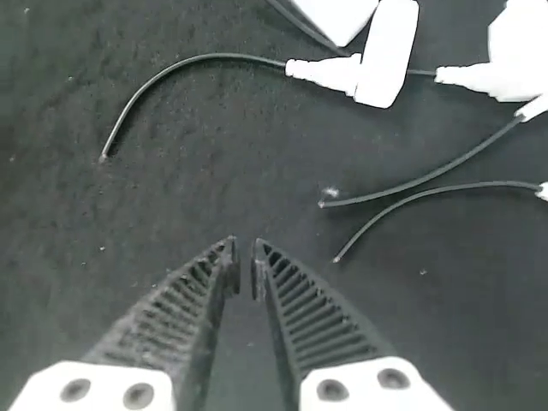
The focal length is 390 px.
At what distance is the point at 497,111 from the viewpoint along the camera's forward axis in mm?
227

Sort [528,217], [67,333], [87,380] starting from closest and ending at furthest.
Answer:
[87,380] → [67,333] → [528,217]

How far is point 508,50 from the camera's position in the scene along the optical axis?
215 mm

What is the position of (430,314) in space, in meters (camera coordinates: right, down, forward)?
(0.087, 0.062, 0.211)

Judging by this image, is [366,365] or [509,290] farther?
[509,290]

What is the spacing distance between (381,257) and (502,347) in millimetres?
81

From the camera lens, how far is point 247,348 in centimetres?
20.3

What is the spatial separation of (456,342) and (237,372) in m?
0.118

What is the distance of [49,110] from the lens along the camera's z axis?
0.684 ft

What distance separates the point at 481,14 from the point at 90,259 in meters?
0.261

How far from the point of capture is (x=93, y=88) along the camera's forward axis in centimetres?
21.1

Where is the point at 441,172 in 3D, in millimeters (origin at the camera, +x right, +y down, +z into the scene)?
(97, -15, 219)

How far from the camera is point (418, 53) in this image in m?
0.228

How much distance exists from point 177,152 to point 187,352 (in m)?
0.144

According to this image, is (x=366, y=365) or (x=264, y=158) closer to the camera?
(x=366, y=365)

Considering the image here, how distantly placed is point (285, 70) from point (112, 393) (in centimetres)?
18.7

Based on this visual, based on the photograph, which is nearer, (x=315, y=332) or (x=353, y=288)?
(x=315, y=332)

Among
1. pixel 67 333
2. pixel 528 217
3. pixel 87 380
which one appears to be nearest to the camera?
pixel 87 380

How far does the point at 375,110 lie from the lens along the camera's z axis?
222mm

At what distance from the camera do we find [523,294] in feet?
0.707

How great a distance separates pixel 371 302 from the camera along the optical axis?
8.27 inches

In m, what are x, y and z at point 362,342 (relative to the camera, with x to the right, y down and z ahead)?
(0.021, 0.032, 0.087)

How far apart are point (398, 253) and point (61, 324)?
18.1 centimetres
